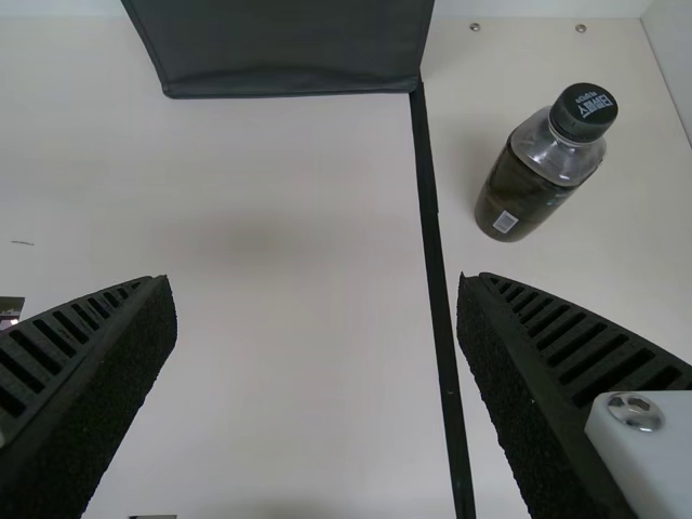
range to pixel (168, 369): 371mm
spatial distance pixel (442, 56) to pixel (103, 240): 442mm
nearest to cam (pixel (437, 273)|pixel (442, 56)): pixel (437, 273)
